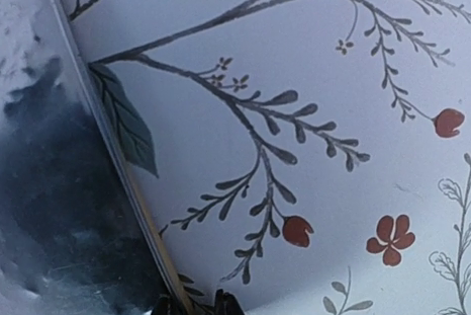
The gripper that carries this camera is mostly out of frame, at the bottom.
How far should the fingers shift up or down, in the wrist frame, to be in line with the tin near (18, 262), in mm? Digits only. Use signs: + is down.
-6
What lateral offset separates the tin from the gripper's fingertips, in mm? Digits only. Use signs: + is right.
-58
What's the z-distance of the tin from the camera, in mm? Digits only.
99
